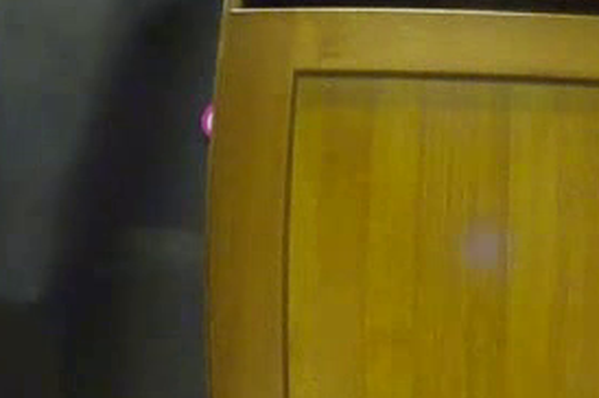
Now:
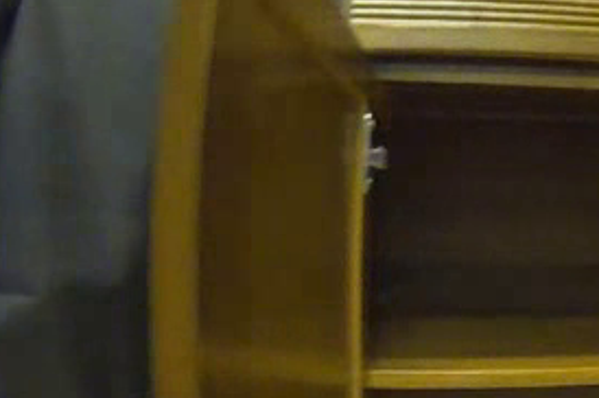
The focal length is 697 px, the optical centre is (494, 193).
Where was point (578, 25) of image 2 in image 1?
out of view
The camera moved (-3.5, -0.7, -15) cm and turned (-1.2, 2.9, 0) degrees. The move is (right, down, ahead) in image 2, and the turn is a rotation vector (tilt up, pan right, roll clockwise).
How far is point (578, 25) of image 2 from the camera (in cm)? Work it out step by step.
Match in image 1: out of view, so can't triangulate
Depth by eye ~ 43.5 cm
